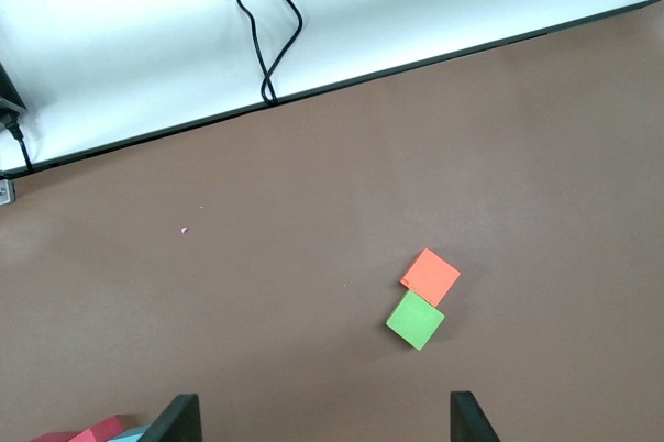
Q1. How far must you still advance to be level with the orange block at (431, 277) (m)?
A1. 0.417

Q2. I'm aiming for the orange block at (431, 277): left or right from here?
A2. right

